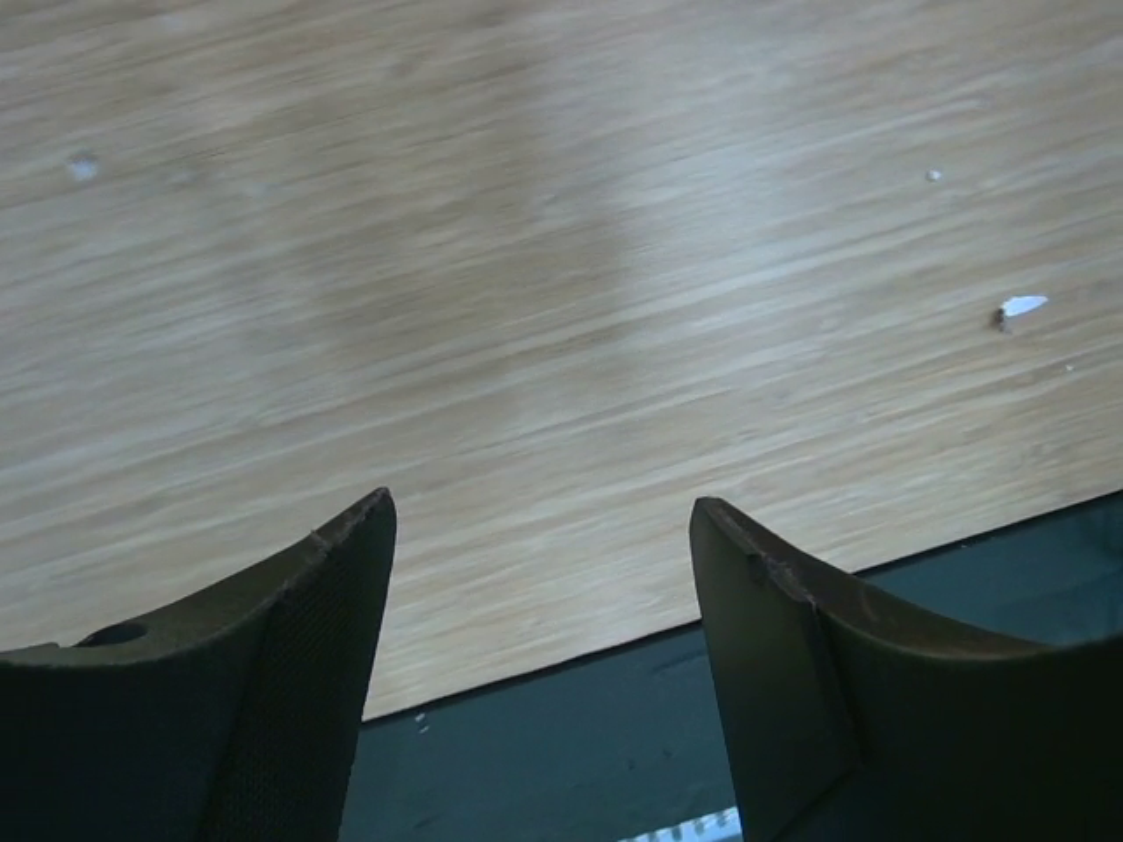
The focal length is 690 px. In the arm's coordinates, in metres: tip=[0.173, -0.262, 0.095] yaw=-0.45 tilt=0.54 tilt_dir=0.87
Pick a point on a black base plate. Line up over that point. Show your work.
Black base plate: at (579, 755)
Going straight down, the gripper lands at: (511, 393)
Offset right in the image ≈ 0.026 m
Offset up in the image ≈ -0.163 m
Image right, in the arm's axes = (cos(yaw), sin(yaw)) = (cos(-0.45), sin(-0.45)) = (0.900, -0.435)
Image up, in the arm's axes = (-sin(yaw), cos(yaw)) = (0.435, 0.900)
Move = offset right × image right + offset up × image up = 0.026 × (0.900, -0.435) + (-0.163) × (0.435, 0.900) = (-0.048, -0.158) m
New position = tip + move = (0.173, -0.262) + (-0.048, -0.158) = (0.125, -0.420) m
Length of the move = √((-0.048)² + (-0.158)²) = 0.165 m
Lined up already (within 0.02 m)? 0.165 ≥ 0.02, so no
